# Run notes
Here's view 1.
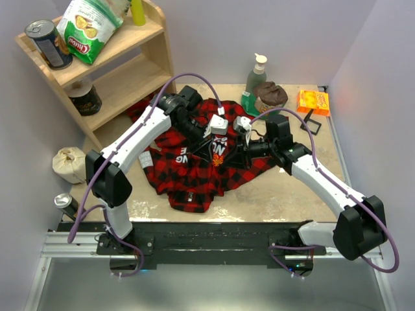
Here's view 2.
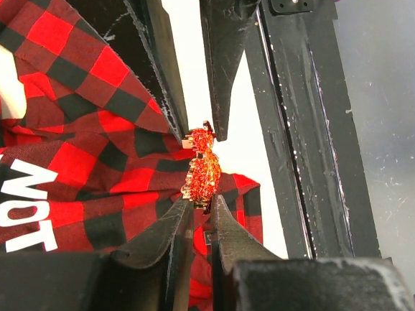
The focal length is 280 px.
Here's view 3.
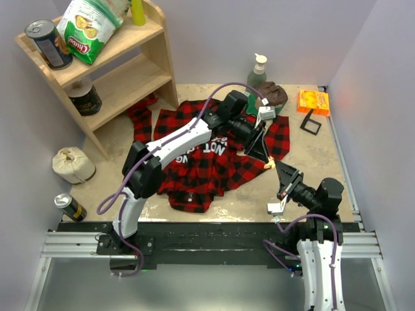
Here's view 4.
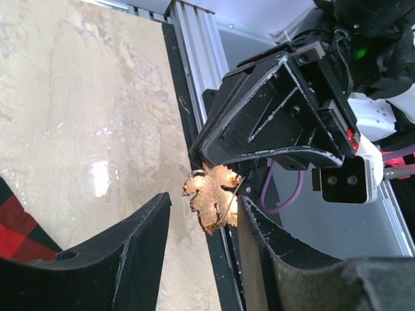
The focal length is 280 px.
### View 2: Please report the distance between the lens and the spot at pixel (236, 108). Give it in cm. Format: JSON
{"answer_cm": 38.5}

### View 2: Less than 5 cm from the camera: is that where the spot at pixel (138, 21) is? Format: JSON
{"answer": false}

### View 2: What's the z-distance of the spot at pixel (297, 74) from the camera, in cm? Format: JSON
{"answer_cm": 40.6}

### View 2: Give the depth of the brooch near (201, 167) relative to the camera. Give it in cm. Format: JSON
{"answer_cm": 13.3}

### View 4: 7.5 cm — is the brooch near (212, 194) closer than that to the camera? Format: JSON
{"answer": false}

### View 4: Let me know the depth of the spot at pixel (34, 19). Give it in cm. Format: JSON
{"answer_cm": 37.6}

